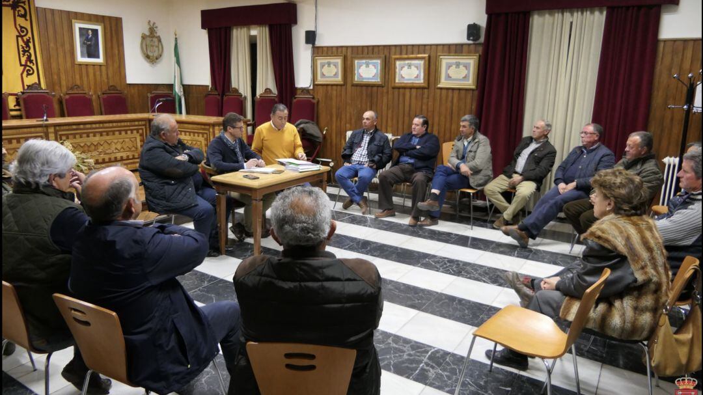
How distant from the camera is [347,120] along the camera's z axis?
679cm

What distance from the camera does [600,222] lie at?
2260mm

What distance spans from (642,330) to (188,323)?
2014 mm

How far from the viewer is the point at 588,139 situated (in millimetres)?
4637

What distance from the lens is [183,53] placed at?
27.9 feet

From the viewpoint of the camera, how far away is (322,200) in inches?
67.1

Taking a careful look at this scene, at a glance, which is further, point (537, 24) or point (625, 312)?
point (537, 24)

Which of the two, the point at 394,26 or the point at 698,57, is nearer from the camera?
the point at 698,57

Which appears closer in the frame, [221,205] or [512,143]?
[221,205]

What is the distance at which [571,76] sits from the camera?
16.9 feet

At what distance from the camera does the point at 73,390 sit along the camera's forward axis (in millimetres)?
2332

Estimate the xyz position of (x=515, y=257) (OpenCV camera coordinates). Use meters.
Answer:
(1.44, 0.53, 4.21)

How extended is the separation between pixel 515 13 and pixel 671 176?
234cm

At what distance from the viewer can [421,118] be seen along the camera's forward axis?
5.54 metres

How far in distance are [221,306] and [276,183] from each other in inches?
73.1

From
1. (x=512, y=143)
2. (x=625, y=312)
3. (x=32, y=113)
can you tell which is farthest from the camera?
(x=32, y=113)

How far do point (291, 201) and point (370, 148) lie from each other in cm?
409

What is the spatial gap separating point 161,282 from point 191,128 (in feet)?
14.6

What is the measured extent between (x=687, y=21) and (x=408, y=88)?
2979mm

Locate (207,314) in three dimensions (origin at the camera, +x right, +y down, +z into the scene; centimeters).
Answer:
(-64, 52, 213)

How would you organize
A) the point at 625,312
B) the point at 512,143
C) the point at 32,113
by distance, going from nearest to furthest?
the point at 625,312 < the point at 512,143 < the point at 32,113

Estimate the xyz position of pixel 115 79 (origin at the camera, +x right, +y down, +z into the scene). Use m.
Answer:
(-3.95, -1.97, 8.00)

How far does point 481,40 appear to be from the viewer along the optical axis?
562 cm
